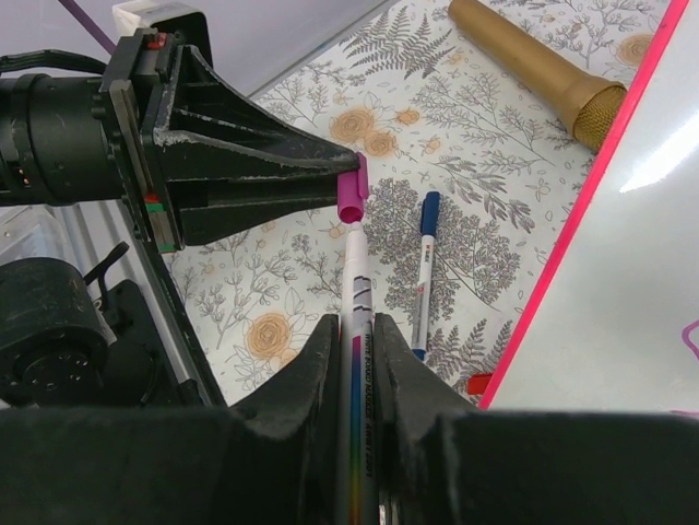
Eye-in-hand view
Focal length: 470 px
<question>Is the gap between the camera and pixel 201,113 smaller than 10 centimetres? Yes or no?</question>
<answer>no</answer>
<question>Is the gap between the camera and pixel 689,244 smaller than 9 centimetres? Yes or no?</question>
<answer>no</answer>
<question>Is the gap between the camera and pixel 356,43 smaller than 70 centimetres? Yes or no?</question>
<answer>yes</answer>
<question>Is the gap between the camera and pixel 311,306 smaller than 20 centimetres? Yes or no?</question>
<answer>no</answer>
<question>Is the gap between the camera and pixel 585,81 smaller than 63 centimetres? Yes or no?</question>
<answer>yes</answer>
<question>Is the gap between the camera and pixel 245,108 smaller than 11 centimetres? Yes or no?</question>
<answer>no</answer>
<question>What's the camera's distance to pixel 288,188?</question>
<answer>Maybe 21.1 centimetres.</answer>
